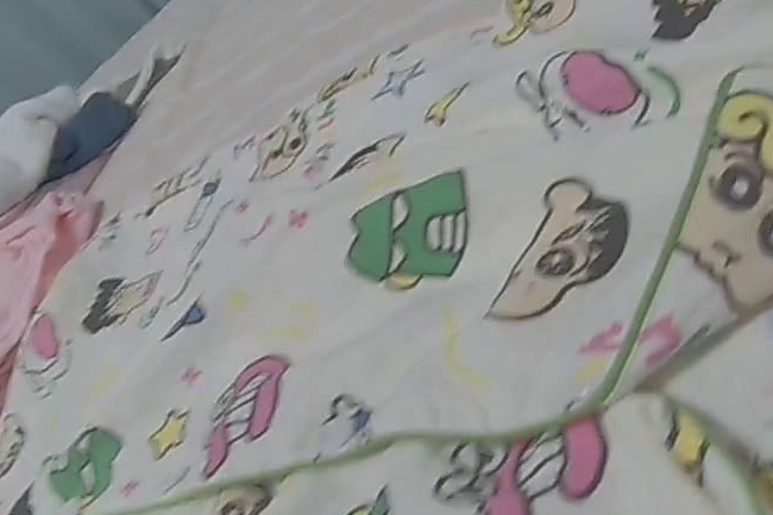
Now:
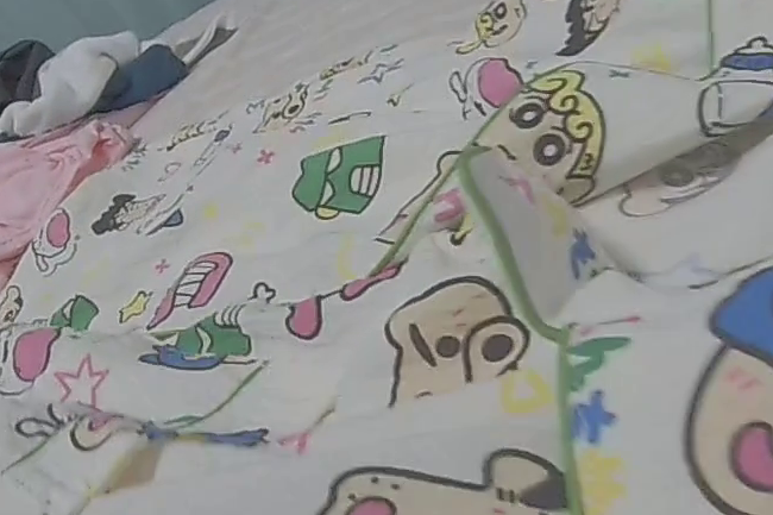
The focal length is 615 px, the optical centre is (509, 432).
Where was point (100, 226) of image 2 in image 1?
[91, 323]
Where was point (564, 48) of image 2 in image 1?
[659, 27]
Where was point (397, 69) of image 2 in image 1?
[420, 76]
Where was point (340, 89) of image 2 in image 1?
[350, 111]
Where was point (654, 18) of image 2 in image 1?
out of view
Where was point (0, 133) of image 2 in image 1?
out of view
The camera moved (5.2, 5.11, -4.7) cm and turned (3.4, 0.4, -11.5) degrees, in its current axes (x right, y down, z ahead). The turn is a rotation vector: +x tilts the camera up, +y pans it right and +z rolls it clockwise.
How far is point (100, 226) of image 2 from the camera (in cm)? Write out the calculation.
In image 1: (91, 323)
Lens distortion: too large to triangulate
Depth ≈ 37.8 cm
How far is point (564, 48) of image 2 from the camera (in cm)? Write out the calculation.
In image 1: (659, 27)
Lens distortion: too large to triangulate
Depth ≈ 24.1 cm
